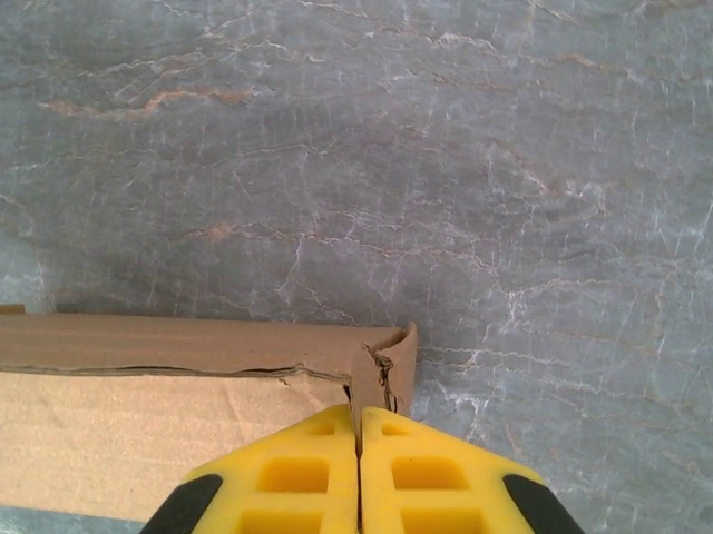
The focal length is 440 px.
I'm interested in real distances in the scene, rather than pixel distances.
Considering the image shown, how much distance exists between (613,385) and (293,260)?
0.728ft

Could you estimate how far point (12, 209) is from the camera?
13.29 inches

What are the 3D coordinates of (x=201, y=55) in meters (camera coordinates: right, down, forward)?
(-0.120, -0.156, 0.324)

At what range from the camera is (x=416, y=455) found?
7.2 cm

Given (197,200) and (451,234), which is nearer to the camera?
(451,234)

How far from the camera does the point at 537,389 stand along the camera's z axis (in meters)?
0.276

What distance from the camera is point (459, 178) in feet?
0.956

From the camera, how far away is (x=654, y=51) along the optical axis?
11.01 inches

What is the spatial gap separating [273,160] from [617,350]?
10.27 inches

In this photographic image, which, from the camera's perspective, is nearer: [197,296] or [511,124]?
[511,124]

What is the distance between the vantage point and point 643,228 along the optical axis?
0.898 ft

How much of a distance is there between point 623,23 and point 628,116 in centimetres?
6.2

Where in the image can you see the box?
[383, 356]

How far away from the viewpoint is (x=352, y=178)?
302 millimetres

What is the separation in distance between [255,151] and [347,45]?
3.94 inches

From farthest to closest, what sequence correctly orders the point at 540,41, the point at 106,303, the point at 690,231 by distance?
the point at 106,303, the point at 540,41, the point at 690,231

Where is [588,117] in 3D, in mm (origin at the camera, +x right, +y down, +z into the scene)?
(149, -96, 283)

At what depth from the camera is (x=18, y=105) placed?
13.50 inches
